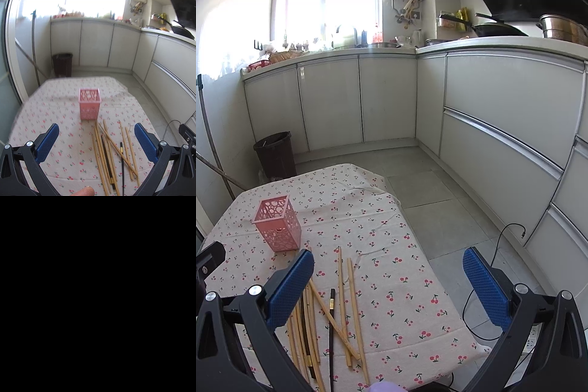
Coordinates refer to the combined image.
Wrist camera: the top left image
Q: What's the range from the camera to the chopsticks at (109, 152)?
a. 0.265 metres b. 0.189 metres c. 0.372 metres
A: a
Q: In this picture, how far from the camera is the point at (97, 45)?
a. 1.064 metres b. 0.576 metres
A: a
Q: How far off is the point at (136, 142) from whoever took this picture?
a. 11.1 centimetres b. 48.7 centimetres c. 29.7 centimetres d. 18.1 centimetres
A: c
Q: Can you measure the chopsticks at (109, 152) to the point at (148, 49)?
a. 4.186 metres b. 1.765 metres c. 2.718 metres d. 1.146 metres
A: d
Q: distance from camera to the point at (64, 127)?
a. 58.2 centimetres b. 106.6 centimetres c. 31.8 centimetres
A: c
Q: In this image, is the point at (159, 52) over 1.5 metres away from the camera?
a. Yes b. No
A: b
